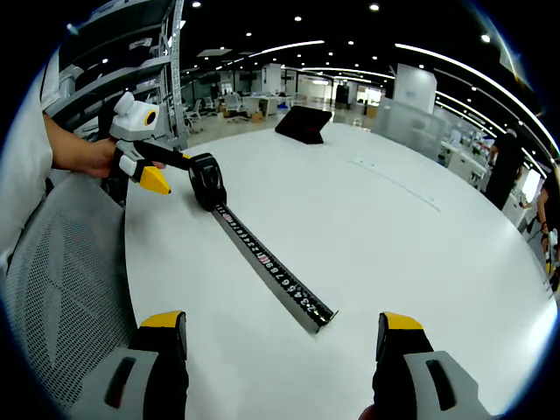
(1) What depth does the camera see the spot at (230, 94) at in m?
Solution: Roughly 4.18 meters.
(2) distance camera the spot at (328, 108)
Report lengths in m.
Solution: Roughly 4.32 meters.
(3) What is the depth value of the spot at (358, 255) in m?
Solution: Roughly 0.23 meters.
